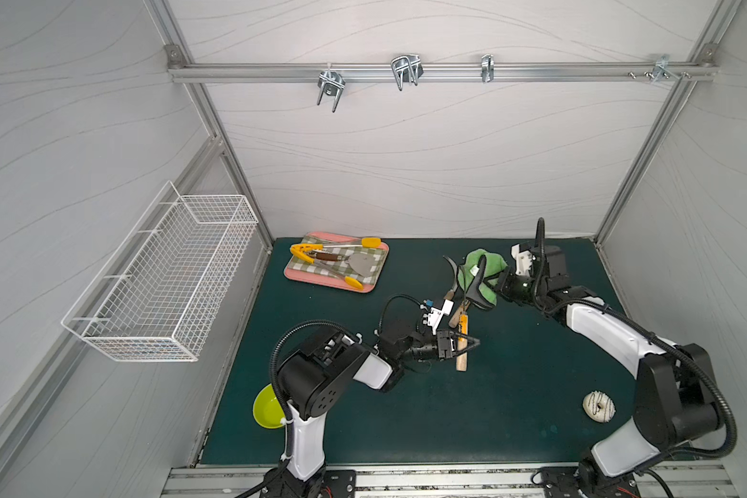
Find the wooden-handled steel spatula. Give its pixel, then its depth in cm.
(360, 263), 115.0 cm
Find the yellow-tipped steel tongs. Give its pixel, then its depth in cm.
(302, 250), 116.2 cm
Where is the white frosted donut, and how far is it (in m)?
(597, 405), 0.846 m
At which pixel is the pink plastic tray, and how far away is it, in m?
(341, 281), 1.107 m
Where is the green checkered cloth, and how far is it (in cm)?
(338, 259), 115.0 cm
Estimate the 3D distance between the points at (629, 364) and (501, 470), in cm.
42.7
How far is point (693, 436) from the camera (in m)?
0.46
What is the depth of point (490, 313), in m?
0.90
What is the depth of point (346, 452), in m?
0.81
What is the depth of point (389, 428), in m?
0.83
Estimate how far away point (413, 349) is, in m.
0.78
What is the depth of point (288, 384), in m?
0.51
